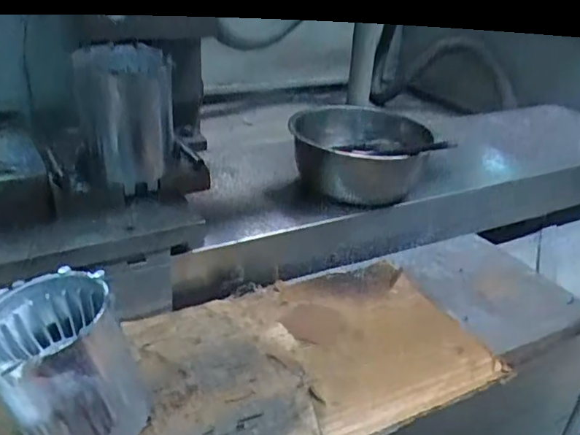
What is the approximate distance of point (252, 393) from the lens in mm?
474

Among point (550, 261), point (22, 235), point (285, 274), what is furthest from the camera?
point (550, 261)

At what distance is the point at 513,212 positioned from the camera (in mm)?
805

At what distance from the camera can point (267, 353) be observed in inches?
20.40

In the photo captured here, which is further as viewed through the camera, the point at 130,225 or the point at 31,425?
the point at 130,225

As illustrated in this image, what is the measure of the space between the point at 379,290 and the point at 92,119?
13.47 inches

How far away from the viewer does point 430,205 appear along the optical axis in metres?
0.726

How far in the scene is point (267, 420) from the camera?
1.481ft

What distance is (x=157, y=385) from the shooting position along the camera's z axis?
478mm

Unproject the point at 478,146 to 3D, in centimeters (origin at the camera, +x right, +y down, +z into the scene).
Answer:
(30.1, -11.3, 87.8)

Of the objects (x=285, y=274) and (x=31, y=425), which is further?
(x=285, y=274)

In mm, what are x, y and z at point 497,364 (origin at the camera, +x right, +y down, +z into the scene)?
(191, 136, 509)

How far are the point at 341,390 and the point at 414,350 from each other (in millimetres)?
92

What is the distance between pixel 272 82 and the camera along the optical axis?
1.151 meters

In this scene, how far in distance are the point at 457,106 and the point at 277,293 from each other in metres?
1.026

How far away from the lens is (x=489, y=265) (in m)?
0.675

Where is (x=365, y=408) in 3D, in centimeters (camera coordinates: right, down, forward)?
(6.3, 15.9, 46.3)

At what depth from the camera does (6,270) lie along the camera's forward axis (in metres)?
0.466

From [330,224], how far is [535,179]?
1.154 feet

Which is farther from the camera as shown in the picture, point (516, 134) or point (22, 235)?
point (516, 134)

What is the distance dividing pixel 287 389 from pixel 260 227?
207 millimetres

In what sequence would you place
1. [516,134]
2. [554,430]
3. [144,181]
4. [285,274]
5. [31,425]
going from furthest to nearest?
[554,430], [516,134], [285,274], [144,181], [31,425]

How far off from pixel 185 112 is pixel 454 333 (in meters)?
0.735
